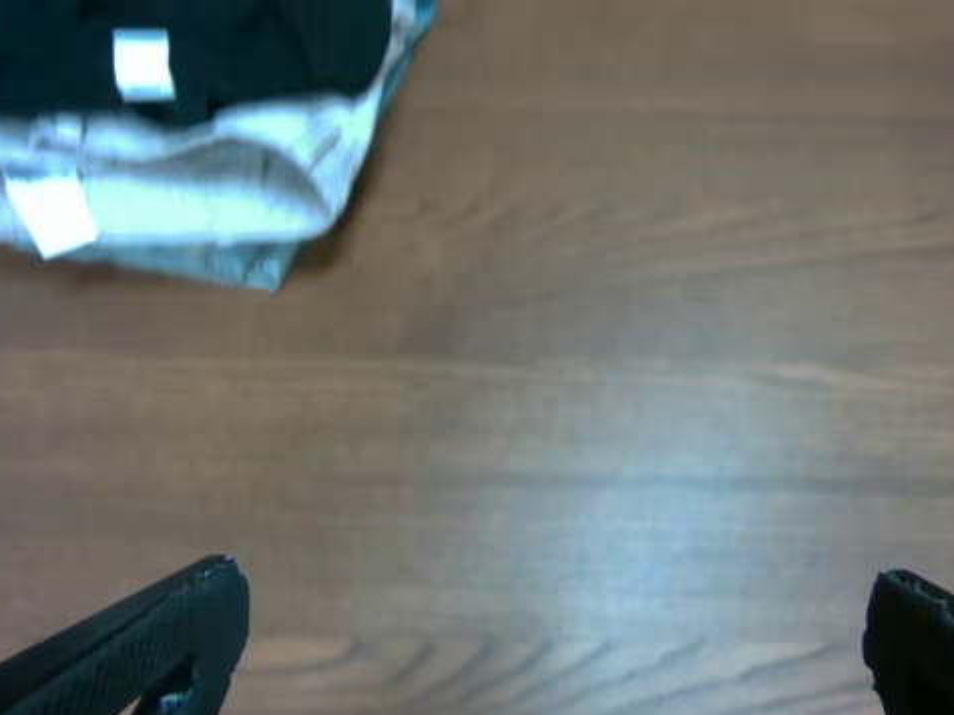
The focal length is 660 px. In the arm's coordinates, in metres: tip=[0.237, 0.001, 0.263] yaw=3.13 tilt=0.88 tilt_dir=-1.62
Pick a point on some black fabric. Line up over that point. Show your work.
Black fabric: at (11, 53)
Spot straight below the gripper: (532, 639)
Gap right in the picture: about -0.295 m
Gap up in the picture: about 0.288 m
Picture right, in the arm's axes = (cos(yaw), sin(yaw)) = (cos(3.13), sin(3.13)) = (-1.000, 0.012)
Picture up, in the arm's axes = (-sin(yaw), cos(yaw)) = (-0.012, -1.000)
Move = gap right * picture right + gap up * picture up = -0.295 * (-1.000, 0.012) + 0.288 * (-0.012, -1.000) = (0.292, -0.292) m
Target = tip + move = (0.237, 0.001) + (0.292, -0.292) = (0.529, -0.291) m
Length of the move = sqrt(0.292^2 + (-0.292)^2) = 0.413 m
Lined up already (within 0.02 m)? 0.413 >= 0.02, so no
